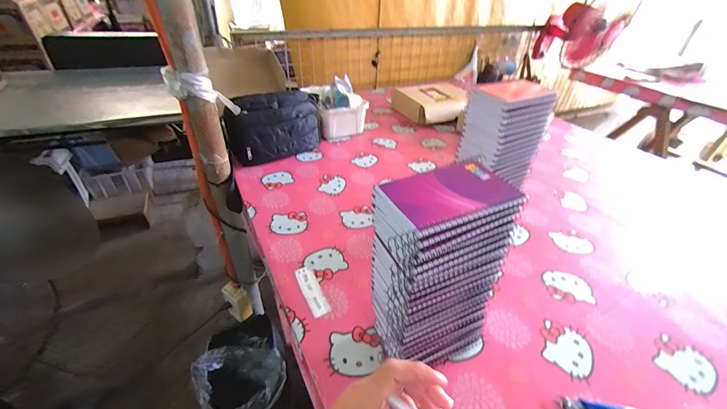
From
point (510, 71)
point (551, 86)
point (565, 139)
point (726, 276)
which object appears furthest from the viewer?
point (551, 86)

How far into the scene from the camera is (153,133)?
1478mm

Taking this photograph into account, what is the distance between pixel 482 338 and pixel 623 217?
53.6 centimetres

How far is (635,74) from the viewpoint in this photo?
2.03 m

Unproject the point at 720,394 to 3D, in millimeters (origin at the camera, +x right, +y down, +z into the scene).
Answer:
(489, 260, 426)

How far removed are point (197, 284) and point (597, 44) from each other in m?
2.31

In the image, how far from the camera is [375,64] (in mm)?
1452

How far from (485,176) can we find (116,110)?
1.75 m

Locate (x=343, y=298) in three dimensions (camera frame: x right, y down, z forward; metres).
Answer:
(-0.035, 0.161, 0.532)

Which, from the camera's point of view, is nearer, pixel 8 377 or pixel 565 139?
pixel 8 377

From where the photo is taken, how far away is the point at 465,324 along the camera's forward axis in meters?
0.42

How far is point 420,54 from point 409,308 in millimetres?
1478

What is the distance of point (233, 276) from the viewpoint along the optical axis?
38.62 inches

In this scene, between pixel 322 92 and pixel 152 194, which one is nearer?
pixel 322 92

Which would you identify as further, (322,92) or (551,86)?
(551,86)

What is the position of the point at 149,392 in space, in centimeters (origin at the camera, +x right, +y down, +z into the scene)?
(-84.5, 74.0, 122.9)

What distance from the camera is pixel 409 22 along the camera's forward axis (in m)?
1.43

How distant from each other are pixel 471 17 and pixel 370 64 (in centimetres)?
59.3

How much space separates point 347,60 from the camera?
4.505ft

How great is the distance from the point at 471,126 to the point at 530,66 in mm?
1641

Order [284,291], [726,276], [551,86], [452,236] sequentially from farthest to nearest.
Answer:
[551,86], [726,276], [284,291], [452,236]

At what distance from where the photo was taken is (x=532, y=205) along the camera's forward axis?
74.6cm

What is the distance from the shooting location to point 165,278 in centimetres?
148.9
